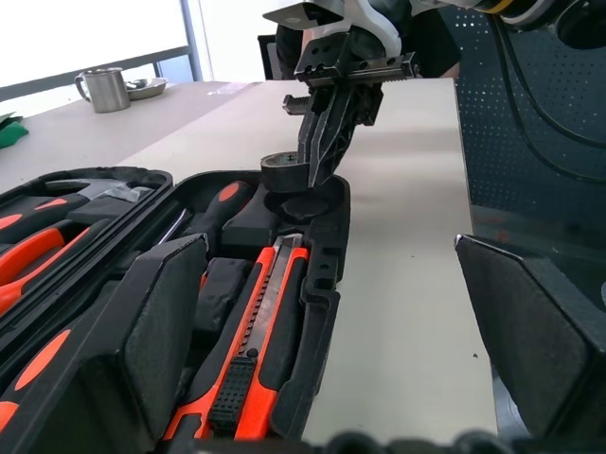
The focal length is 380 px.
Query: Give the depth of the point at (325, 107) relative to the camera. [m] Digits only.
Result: 0.252
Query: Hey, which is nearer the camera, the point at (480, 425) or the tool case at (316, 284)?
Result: point at (480, 425)
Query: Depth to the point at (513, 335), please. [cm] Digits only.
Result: 7.6
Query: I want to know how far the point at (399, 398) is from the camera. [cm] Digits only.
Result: 15.7
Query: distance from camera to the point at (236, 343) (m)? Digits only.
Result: 0.168
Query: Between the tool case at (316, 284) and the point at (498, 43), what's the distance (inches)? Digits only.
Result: 11.1
